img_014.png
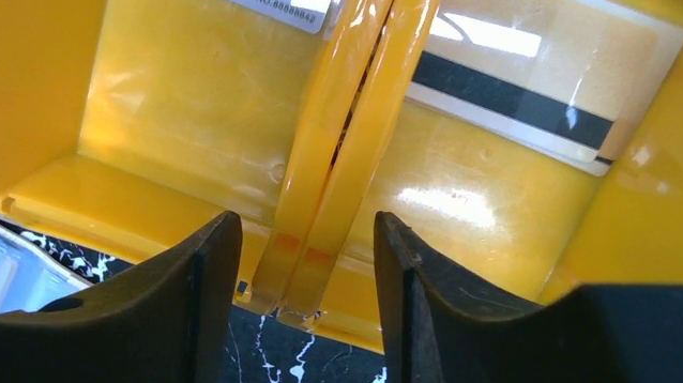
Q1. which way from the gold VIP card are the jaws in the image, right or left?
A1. left

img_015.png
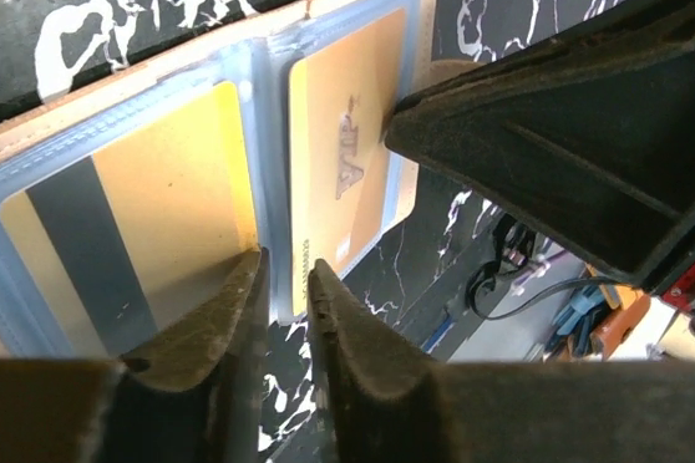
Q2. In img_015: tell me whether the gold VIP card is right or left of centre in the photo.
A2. left

